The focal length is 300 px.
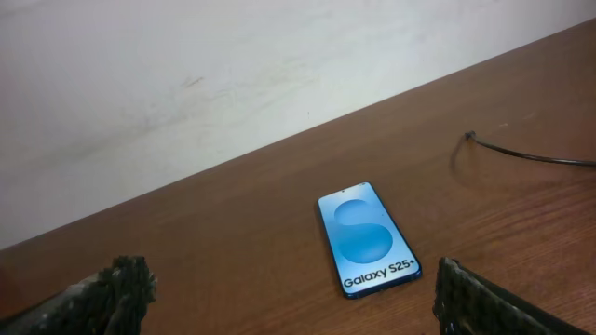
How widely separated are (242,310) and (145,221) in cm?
30.5

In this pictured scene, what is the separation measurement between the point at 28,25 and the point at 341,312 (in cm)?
61.1

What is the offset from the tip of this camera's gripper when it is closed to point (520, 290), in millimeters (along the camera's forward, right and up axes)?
(140, 175, -63)

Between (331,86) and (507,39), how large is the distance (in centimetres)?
40.5

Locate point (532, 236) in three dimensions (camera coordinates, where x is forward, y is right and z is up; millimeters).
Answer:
(270, 211, -62)

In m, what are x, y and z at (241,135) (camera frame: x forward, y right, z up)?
(0.612, -0.115, 0.066)

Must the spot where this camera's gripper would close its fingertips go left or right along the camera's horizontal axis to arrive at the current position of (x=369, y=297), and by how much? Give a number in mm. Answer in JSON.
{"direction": "right", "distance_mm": 64}

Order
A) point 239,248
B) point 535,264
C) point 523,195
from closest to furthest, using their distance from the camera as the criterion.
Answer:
point 535,264 → point 523,195 → point 239,248

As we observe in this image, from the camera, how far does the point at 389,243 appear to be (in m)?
0.308

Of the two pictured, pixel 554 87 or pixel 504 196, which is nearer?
pixel 504 196

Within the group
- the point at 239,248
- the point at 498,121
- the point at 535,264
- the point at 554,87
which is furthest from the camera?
the point at 554,87

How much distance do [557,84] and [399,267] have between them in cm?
43.8

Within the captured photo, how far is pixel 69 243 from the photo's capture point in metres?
0.543

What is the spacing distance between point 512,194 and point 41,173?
0.752m

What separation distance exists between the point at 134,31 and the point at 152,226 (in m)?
0.327

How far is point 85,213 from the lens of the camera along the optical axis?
2.012 feet

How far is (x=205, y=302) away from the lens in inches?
12.87

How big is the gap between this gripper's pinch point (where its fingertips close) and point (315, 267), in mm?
236

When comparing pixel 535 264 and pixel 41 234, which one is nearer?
pixel 535 264

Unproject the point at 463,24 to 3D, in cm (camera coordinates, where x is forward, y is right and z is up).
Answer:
(61.0, 33.5, 29.3)

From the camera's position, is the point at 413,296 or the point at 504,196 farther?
the point at 504,196

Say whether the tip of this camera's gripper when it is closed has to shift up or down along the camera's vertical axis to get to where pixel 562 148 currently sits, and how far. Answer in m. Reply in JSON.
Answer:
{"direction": "up", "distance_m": 0.057}

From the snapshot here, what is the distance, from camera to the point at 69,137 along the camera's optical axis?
0.546 meters

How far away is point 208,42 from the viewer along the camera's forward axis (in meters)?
0.527

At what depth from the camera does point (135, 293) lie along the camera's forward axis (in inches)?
3.44

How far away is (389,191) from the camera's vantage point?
38.7 centimetres

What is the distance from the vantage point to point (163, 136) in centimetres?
58.0
